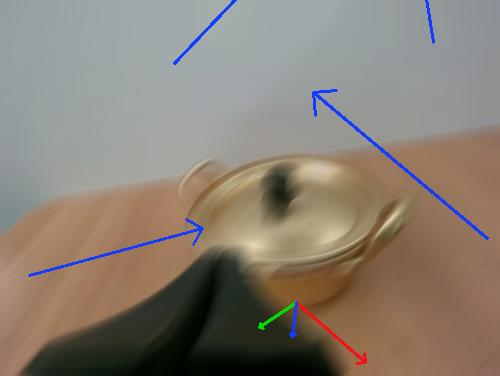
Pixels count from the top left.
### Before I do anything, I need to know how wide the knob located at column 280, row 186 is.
approx. 1.9 cm

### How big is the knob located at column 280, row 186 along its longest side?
approx. 3.2 cm

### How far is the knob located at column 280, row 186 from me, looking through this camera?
approx. 24.7 cm

